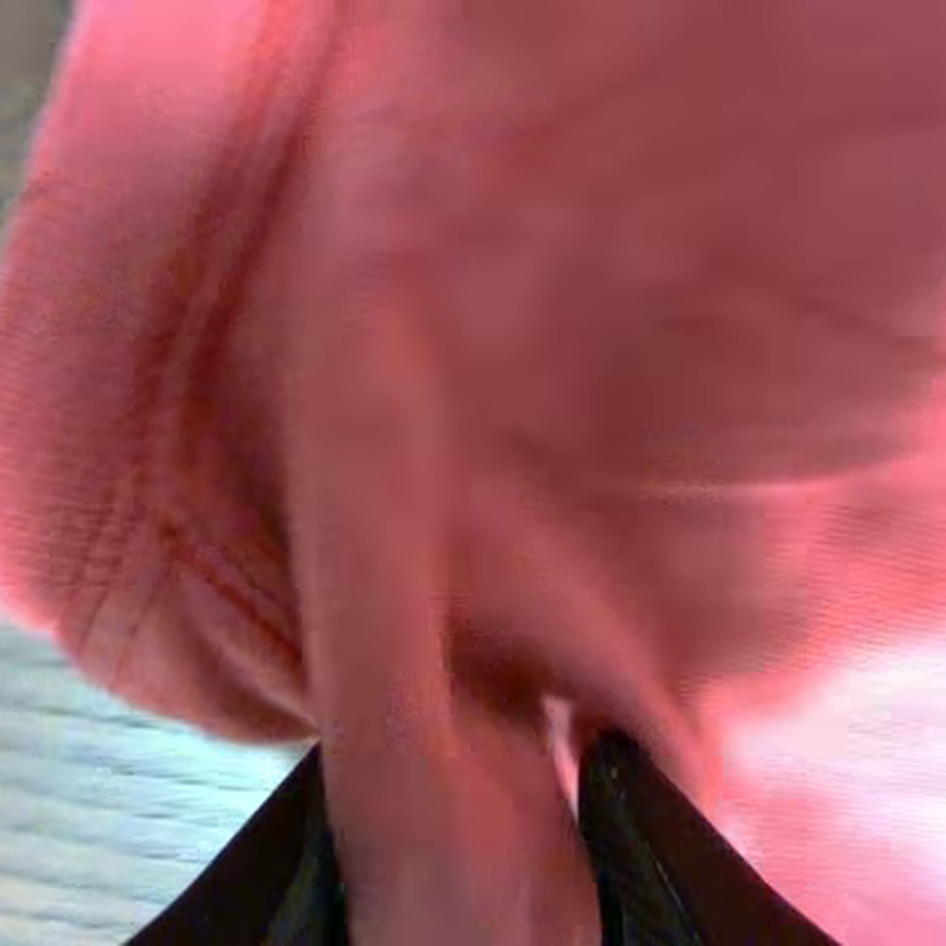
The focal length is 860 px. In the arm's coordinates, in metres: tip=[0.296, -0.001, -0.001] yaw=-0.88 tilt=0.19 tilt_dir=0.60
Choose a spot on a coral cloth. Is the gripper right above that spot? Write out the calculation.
Coral cloth: pixel (647, 366)
Spot straight below the gripper: (469, 775)
Error right in the picture: about 0.019 m
Error up in the picture: about 0.045 m
Picture right, in the arm's axes = (cos(yaw), sin(yaw)) = (cos(-0.88), sin(-0.88)) = (0.637, -0.771)
Picture up, in the arm's axes = (-sin(yaw), cos(yaw)) = (0.771, 0.637)
Move = error right * picture right + error up * picture up = 0.019 * (0.637, -0.771) + 0.045 * (0.771, 0.637) = (0.047, 0.014) m
Goal = tip + move = (0.296, -0.001) + (0.047, 0.014) = (0.343, 0.013) m
Length of the move = sqrt(0.047^2 + 0.014^2) = 0.049 m
Lined up (within 0.02 m)? 0.049 >= 0.02, so no
